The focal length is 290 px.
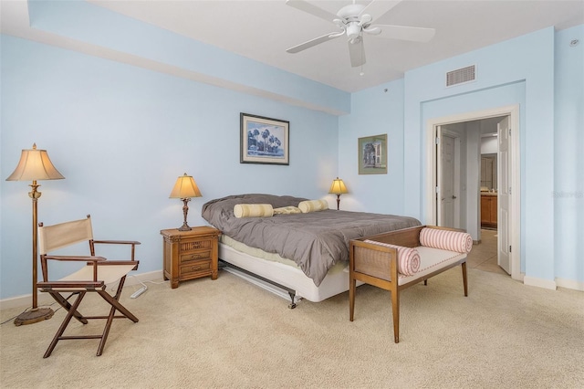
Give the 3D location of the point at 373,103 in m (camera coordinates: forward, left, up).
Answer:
(5.22, -1.48, 1.65)

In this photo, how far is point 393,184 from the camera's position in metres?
5.00

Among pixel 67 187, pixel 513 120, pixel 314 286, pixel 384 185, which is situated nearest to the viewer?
pixel 314 286

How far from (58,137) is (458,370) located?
3.98 meters

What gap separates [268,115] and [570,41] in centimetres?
385

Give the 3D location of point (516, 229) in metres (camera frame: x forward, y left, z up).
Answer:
(3.55, -2.76, -0.43)

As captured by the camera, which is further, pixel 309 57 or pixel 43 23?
pixel 309 57

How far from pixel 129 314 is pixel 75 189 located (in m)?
1.55

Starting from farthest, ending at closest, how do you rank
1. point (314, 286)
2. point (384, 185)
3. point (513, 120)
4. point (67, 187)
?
point (384, 185) → point (513, 120) → point (67, 187) → point (314, 286)

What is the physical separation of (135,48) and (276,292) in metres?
2.98

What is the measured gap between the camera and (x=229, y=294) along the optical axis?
3.06 meters

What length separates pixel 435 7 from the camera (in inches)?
113

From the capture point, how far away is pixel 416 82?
4398 millimetres

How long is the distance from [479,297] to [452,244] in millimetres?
665

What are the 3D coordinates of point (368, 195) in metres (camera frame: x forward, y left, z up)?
(5.37, -1.42, -0.03)

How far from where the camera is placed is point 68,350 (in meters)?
2.03

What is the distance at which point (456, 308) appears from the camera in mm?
2686

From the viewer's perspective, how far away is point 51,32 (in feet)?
8.62

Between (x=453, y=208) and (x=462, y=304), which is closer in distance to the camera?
(x=462, y=304)

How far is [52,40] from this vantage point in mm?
2777

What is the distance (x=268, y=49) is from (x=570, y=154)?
3.76 metres

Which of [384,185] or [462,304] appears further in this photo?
[384,185]

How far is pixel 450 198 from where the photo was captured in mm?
5289
